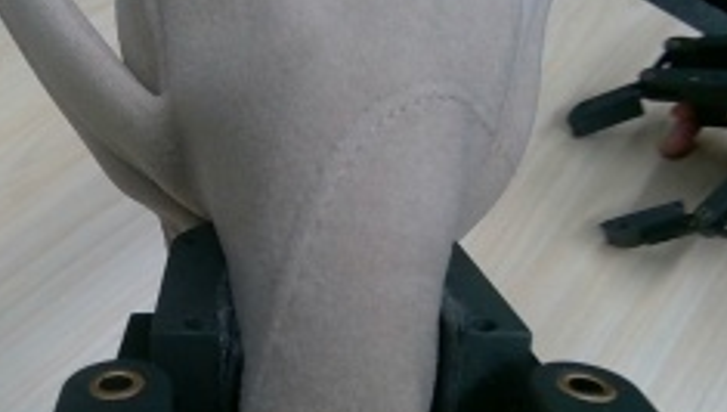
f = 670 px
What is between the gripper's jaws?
A beige fabric item with a stitched seam
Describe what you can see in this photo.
A beige, soft-looking fabric item with a curved line of stitching fills the middle of the view, between the dark jaws of a gripper. Behind it is a pale surface with a wood-grain look. At the right edge there are dark mechanical parts, with what looks like a fingertip among them.
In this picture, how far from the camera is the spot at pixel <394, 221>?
8.3 cm
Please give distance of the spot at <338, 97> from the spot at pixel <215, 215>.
2.3 cm
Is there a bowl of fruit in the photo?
No, there is no bowl of fruit in view.
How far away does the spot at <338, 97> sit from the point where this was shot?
8.6 cm
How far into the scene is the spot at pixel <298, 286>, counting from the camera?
8.0 cm
